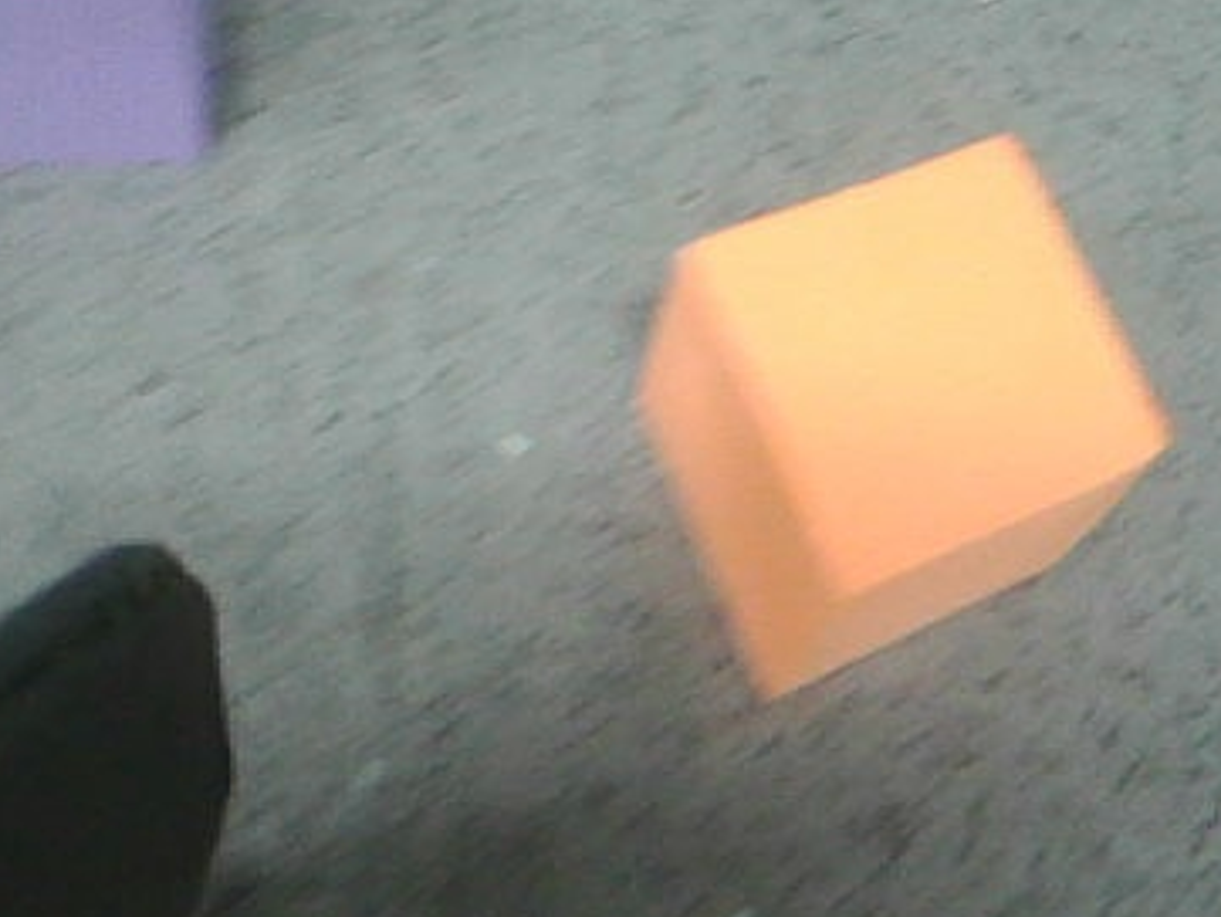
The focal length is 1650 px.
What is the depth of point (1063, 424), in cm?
25.1
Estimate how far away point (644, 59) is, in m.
0.344
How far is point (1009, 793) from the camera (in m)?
0.286
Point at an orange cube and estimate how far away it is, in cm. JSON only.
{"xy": [894, 390], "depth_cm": 24.9}
